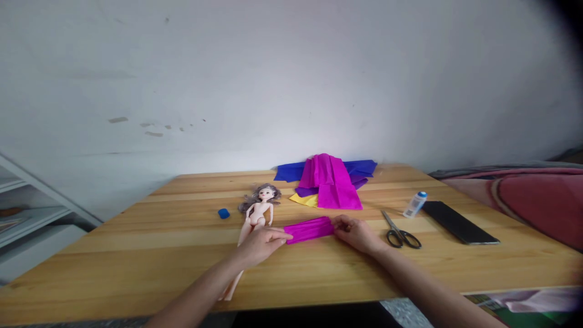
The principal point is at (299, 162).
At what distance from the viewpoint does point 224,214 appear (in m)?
0.447

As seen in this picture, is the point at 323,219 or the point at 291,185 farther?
the point at 291,185

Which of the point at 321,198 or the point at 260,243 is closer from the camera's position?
the point at 260,243

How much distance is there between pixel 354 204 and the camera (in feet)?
1.530

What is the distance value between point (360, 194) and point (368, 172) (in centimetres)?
17.8

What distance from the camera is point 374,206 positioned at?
1.545 feet

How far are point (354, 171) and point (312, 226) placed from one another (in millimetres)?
390

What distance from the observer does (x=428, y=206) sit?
1.490ft

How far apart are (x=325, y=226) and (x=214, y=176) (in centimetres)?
62.1

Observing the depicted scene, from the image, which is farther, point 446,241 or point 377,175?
point 377,175

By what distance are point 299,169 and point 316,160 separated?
107 millimetres

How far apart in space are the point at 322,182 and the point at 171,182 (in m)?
0.716

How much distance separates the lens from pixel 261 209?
443 mm

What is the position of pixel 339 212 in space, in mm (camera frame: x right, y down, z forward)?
(126, 206, 447)

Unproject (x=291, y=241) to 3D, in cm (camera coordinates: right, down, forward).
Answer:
(-2.0, 26.3, 36.1)

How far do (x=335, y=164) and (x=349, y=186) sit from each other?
0.171 metres

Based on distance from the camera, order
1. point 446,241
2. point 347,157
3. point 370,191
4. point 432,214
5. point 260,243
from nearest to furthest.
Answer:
point 260,243, point 446,241, point 432,214, point 370,191, point 347,157

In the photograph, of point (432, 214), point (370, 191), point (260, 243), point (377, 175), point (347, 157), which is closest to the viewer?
point (260, 243)

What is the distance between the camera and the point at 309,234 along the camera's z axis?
1.202 ft

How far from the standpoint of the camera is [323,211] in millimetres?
456

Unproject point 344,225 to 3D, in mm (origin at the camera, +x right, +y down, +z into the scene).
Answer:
(116, 216, 370)

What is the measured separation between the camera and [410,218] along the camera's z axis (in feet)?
1.363

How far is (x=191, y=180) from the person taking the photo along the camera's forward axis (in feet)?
2.283
